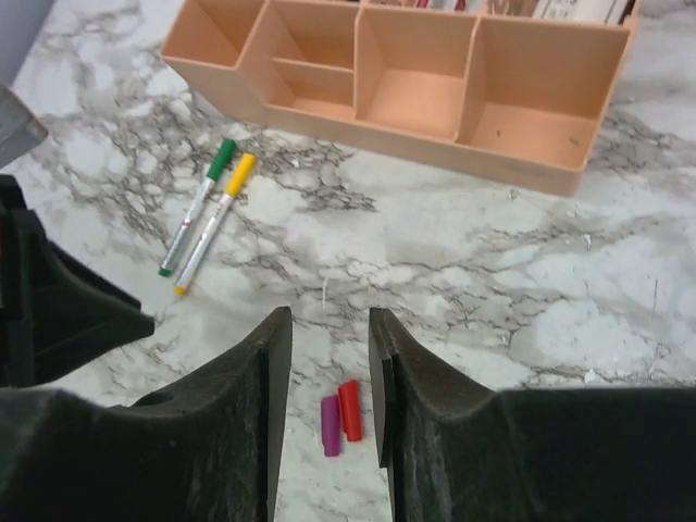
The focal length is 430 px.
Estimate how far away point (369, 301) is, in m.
0.33
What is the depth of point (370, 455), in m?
0.30
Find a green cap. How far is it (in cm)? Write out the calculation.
Location: (228, 146)
Endpoints: (212, 178), (231, 139)
Size in the image = √((231 - 212)² + (178 - 139)²) = 43 px
True size ≈ 4.1 cm
Depth = focal length · true size / size in the image = 430 · 4.1 / 43 = 41.0 cm
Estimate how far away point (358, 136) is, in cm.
33.8
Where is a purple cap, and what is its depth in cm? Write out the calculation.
Location: (330, 402)
Endpoints: (329, 396), (332, 456)
Size in the image = √((332 - 329)² + (456 - 396)²) = 60 px
True size ≈ 4.0 cm
Depth = focal length · true size / size in the image = 430 · 4.0 / 60 = 28.7 cm
